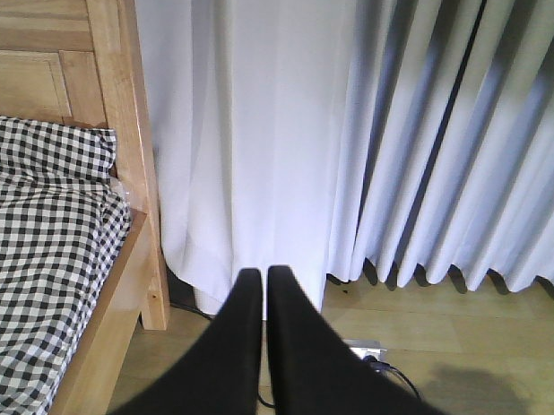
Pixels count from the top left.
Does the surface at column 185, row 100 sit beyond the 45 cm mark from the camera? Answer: Yes
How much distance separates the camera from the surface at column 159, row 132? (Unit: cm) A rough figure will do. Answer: Approximately 95 cm
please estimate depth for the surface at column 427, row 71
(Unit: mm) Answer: Approximately 1009 mm
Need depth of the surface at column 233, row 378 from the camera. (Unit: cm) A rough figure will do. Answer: Approximately 7 cm
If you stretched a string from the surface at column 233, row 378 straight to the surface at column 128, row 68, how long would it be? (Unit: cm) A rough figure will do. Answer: Approximately 79 cm
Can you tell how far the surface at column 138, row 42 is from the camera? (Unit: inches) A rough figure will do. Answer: Approximately 32 in
